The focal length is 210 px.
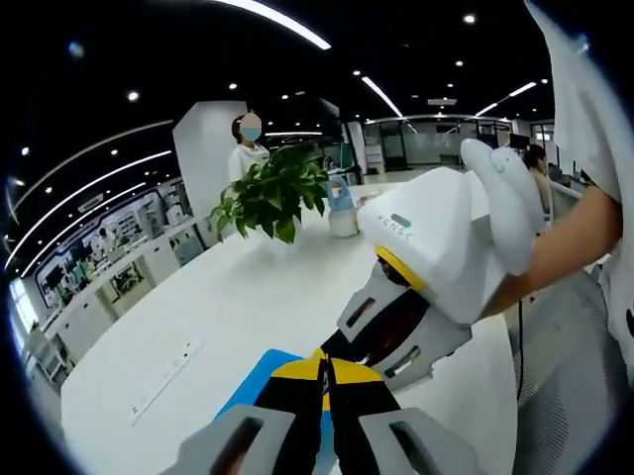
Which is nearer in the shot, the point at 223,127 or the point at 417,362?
the point at 417,362

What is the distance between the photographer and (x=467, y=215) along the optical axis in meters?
0.065

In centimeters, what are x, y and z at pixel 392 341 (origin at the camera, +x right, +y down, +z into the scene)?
(4.5, 6.0, 12.9)

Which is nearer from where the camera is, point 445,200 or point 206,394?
point 445,200

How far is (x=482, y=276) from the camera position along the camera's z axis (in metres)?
0.068

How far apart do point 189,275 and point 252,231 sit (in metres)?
0.419

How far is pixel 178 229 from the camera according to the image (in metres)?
2.187

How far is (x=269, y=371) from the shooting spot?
0.261 metres

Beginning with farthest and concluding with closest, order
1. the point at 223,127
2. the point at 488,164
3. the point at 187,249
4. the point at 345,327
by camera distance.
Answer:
1. the point at 187,249
2. the point at 223,127
3. the point at 345,327
4. the point at 488,164

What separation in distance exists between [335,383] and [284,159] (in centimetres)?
59.9

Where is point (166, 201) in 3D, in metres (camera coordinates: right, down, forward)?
(-3.821, -1.268, 3.762)

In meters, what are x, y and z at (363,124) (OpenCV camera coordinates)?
(0.952, -3.440, 4.652)

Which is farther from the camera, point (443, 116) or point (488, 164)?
point (443, 116)

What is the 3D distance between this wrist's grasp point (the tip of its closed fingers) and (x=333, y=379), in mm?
30

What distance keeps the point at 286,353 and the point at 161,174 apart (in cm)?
539.3

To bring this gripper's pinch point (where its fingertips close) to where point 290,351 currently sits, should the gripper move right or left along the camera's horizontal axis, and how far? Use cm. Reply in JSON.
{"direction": "left", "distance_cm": 6.6}

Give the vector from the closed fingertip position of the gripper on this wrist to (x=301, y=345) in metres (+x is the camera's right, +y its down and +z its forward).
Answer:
(-0.048, 0.101, 0.221)

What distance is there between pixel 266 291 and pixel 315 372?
450 millimetres

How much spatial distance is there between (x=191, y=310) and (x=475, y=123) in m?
6.300

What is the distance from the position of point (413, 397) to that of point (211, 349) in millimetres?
383

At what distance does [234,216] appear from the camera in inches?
21.74

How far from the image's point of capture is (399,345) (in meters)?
0.115

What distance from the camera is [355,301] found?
0.497 feet

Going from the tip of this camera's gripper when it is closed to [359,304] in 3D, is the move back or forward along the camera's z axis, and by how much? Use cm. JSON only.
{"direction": "forward", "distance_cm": 3.2}

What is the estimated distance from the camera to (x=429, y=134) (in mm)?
4301

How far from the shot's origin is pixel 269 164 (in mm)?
561

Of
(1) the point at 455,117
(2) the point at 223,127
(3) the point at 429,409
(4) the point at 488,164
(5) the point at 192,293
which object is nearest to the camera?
(4) the point at 488,164
